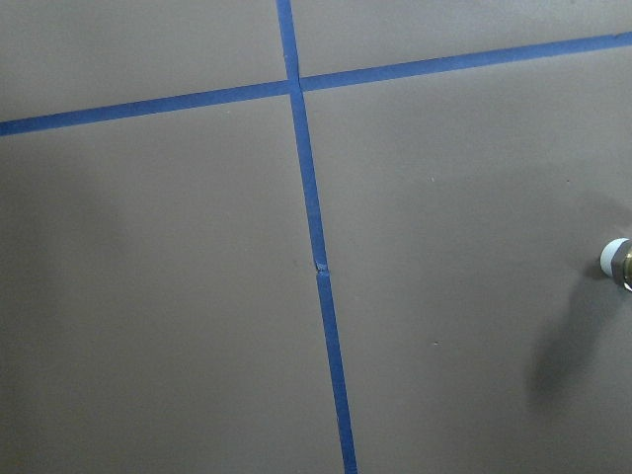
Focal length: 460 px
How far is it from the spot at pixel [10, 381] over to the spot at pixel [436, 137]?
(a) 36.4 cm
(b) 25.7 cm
a
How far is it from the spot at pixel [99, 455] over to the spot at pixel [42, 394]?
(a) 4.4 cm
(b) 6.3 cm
b
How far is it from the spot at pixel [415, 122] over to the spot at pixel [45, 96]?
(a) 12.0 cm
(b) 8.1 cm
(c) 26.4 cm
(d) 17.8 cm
c
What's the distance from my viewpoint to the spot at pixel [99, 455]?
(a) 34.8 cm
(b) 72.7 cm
a
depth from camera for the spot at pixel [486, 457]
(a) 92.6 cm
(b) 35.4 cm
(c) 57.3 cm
b
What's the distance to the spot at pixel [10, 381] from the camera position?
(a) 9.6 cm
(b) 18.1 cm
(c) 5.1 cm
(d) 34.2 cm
d
